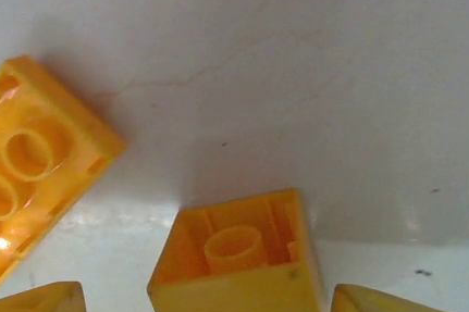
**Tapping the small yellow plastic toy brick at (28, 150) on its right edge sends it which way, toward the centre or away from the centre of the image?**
away from the centre

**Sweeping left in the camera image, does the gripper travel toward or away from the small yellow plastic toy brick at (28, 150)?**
toward

